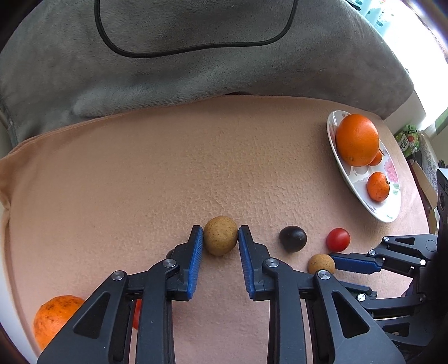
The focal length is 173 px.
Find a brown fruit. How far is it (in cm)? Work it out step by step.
Position in the image: (221, 235)
Edge pixels: (220, 215), (220, 256)
Apparent span = 256 - 215 = 41 px
Physical span: about 3.0 cm
Depth = focal length * physical span / apparent span = 173 * 3.0 / 41 = 12.7 cm
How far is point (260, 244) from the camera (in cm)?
9.8
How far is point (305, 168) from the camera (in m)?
0.175
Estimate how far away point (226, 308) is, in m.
0.111
